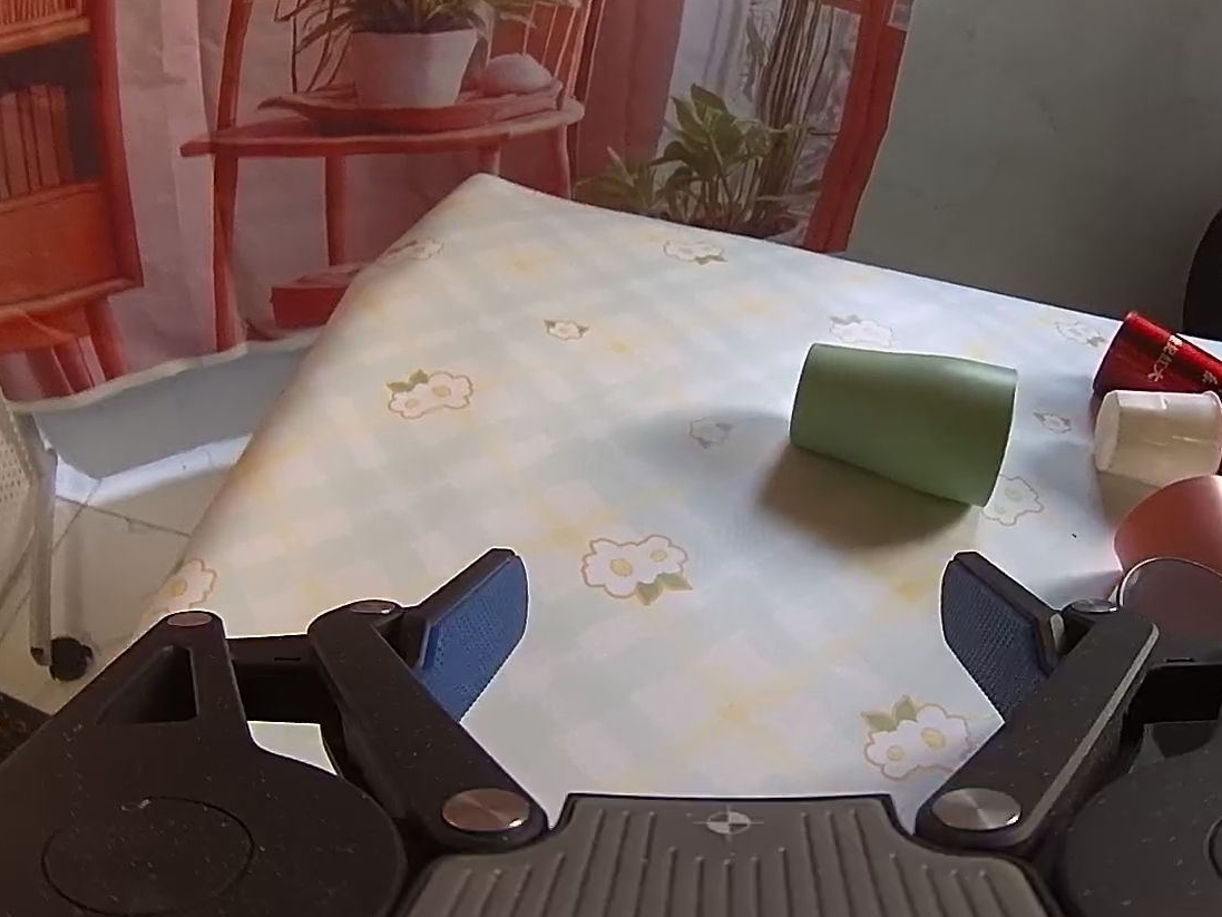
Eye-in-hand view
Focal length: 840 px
Does the matte green cup measure more than 10 cm in width?
nope
Right or left? Which way must the matte green cup be moved for it to appear horizontally centred in the photo?
left
